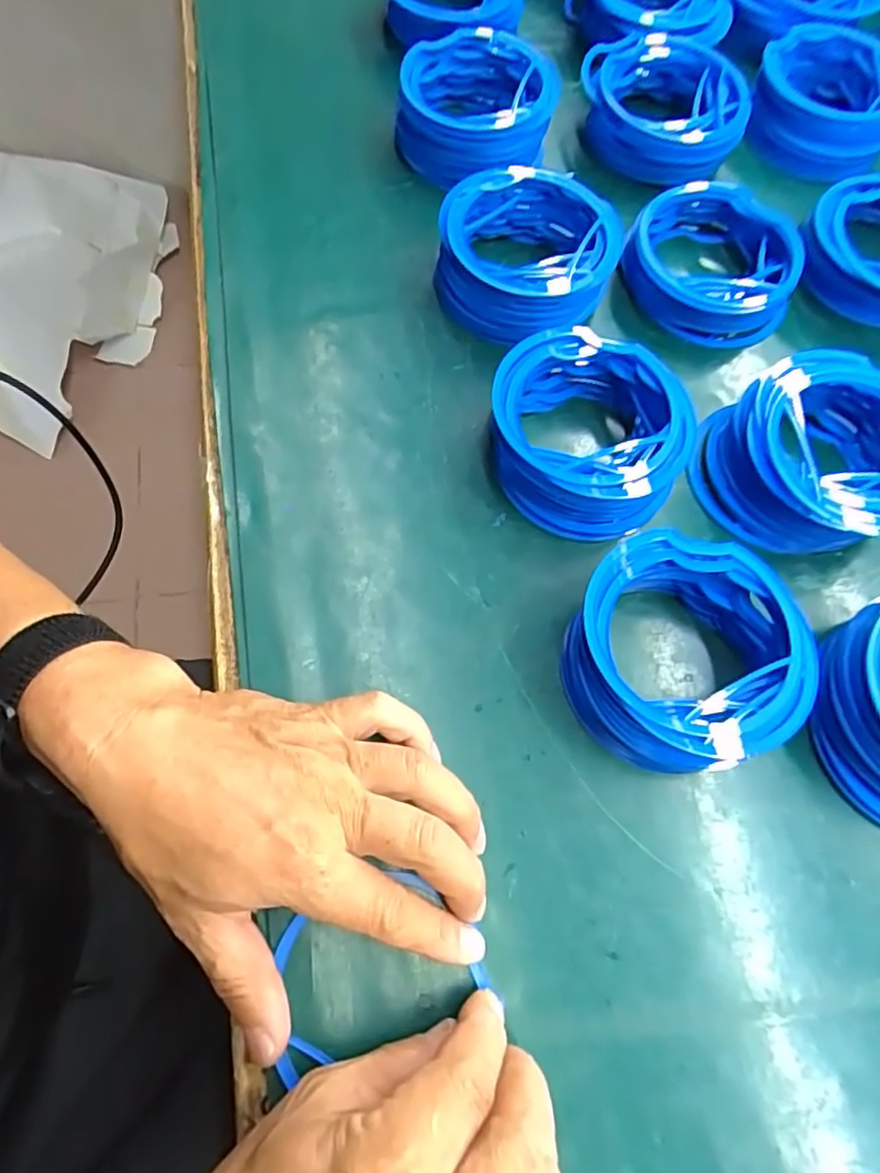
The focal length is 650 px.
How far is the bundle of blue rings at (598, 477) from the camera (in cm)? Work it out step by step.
Endpoints: (586, 327), (588, 543)
Actual span: about 11.3 cm
Span in pixels = sqrt((588 - 586)^2 + (543 - 327)^2) = 216 px
Depth = focal length * actual span / span in pixels = 650 * 11.3 / 216 = 34.0 cm
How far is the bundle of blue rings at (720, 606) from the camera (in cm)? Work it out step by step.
Endpoints: (560, 659), (819, 659)
Actual span: about 11.9 cm
Span in pixels = 819 - 560 = 259 px
Depth = focal length * actual span / span in pixels = 650 * 11.9 / 259 = 29.9 cm
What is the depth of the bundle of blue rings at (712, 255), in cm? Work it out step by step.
Endpoints: (619, 264), (804, 264)
Actual span: about 11.3 cm
Span in pixels = 804 - 619 = 185 px
Depth = focal length * actual span / span in pixels = 650 * 11.3 / 185 = 39.7 cm
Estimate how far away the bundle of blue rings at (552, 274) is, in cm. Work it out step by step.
Endpoints: (437, 255), (621, 254)
Actual span: about 10.8 cm
Span in pixels = sqrt((621 - 437)^2 + (255 - 254)^2) = 184 px
Depth = focal length * actual span / span in pixels = 650 * 10.8 / 184 = 38.2 cm
